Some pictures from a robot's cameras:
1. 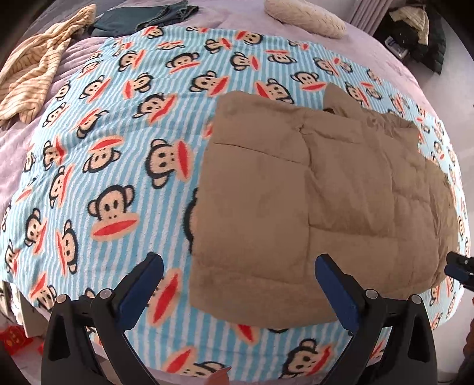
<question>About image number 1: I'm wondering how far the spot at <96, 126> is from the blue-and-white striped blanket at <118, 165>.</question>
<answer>Approximately 0.118 m.</answer>
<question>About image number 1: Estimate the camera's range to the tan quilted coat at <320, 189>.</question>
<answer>Approximately 0.166 m.</answer>
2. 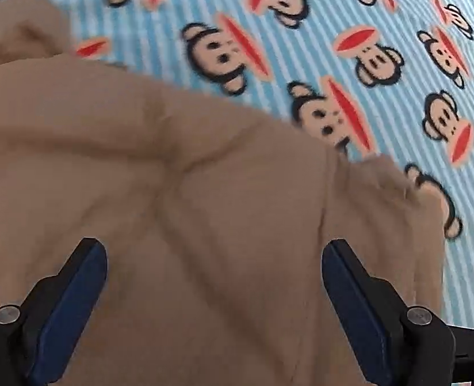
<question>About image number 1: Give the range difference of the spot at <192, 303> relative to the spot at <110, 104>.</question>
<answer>Approximately -0.102 m.</answer>
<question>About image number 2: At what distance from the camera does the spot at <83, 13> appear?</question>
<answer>Approximately 0.246 m.</answer>
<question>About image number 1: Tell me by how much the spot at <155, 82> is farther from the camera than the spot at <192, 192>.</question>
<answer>Approximately 0.056 m.</answer>
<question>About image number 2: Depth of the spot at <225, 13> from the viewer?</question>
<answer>Approximately 0.271 m.</answer>
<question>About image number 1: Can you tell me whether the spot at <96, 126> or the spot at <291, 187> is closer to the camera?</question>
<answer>The spot at <291, 187>.</answer>
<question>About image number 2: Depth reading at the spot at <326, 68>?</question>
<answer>Approximately 0.269 m.</answer>
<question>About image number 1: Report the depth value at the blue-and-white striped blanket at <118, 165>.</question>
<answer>Approximately 0.229 m.</answer>
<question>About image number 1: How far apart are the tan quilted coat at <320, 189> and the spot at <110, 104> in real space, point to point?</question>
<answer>Approximately 0.393 m.</answer>
